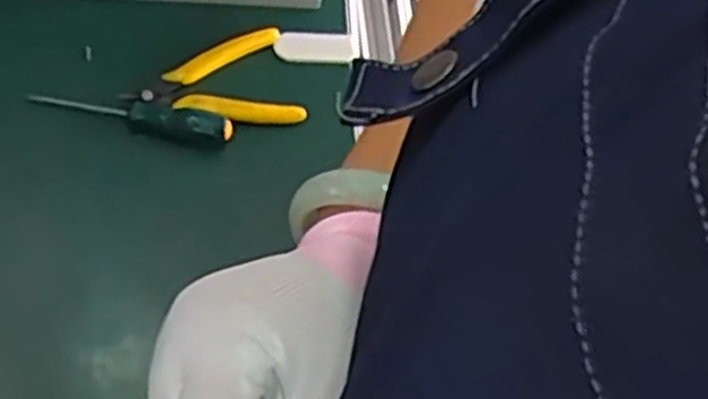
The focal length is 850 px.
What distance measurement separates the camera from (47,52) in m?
0.571

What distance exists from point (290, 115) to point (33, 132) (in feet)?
0.576

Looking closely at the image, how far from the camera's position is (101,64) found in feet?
1.890

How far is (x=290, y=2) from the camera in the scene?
0.636 meters

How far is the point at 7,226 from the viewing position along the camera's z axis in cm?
52.4

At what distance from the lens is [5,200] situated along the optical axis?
0.530 m

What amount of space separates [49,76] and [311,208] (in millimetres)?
317

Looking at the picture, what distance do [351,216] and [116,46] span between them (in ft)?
1.109

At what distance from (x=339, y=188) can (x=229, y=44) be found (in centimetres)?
31.0

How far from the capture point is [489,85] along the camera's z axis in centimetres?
21.5

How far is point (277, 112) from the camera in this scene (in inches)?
22.85

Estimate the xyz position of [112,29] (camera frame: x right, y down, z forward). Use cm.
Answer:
(-17.2, -12.2, 58.9)

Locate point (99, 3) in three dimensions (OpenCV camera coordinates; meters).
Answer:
(-0.186, -0.144, 0.604)

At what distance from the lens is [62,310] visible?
51.7 cm

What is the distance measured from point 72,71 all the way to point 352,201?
332 mm

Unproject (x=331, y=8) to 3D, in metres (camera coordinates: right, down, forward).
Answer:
(-0.018, -0.141, 0.636)

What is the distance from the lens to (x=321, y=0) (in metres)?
0.635

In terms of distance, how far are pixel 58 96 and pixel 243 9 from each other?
0.506 ft
